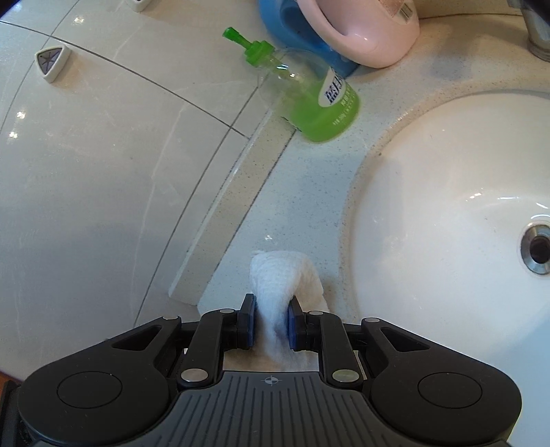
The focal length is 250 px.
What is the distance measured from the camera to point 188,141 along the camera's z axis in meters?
0.298

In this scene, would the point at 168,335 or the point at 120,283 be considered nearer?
the point at 168,335

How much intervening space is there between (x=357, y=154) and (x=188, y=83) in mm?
221

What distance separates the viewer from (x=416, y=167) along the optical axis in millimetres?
231

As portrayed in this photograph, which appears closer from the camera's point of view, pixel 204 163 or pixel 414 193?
pixel 414 193

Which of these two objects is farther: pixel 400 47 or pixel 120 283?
pixel 120 283

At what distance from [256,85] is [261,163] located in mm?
112

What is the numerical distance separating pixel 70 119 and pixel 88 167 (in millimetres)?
68

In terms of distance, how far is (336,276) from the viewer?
0.675ft

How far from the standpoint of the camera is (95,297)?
0.307 meters

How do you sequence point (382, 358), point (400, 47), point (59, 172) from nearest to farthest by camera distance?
point (382, 358)
point (400, 47)
point (59, 172)

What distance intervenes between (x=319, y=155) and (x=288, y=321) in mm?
220

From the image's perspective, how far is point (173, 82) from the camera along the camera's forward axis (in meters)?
0.258

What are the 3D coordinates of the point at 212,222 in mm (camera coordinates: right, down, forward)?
(-79, -23, 338)

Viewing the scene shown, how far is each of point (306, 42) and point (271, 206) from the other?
0.220m

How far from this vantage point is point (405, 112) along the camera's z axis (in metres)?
0.205

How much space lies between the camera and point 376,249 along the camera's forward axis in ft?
0.724

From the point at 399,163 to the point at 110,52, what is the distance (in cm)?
35.8

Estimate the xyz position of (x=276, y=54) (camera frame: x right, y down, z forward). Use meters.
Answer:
(0.005, -0.192, 0.217)

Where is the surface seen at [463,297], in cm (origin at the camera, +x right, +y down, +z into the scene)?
(21.5, 6.4, 22.4)

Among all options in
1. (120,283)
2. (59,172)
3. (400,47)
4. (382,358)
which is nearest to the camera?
(382,358)

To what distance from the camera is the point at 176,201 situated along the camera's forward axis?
320mm

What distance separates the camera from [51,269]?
0.262 metres
